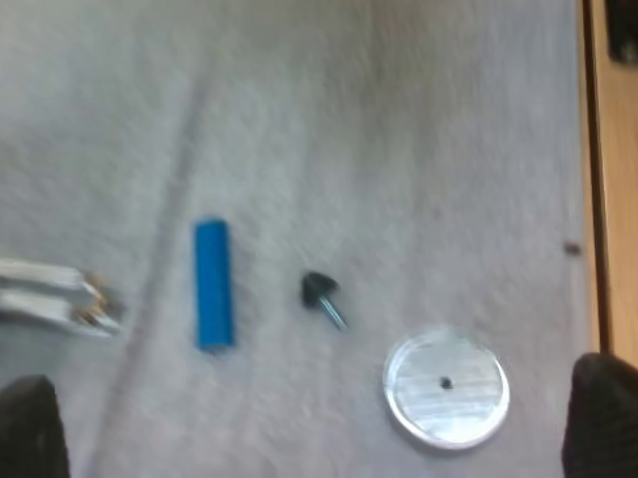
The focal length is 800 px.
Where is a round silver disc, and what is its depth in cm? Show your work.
Position in the image: (446, 386)
Opposite edges: (388, 359), (502, 421)
Size in pixels = √((502 − 388)² + (421 − 359)²) = 130 px
Actual size ≈ 5.0 cm
Depth = focal length × actual size ÷ size in pixels = 800 × 5.0 ÷ 130 = 30.8 cm
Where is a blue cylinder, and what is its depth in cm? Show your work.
Position in the image: (214, 288)
Opposite edges: (211, 219), (215, 350)
Size in pixels = √((215 − 211)² + (350 − 219)²) = 131 px
Actual size ≈ 6.5 cm
Depth = focal length × actual size ÷ size in pixels = 800 × 6.5 ÷ 131 = 39.7 cm
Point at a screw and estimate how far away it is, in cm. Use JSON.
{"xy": [319, 284], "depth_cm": 37.1}
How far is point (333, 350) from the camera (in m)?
0.37
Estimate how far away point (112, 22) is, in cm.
48.5
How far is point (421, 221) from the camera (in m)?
0.40
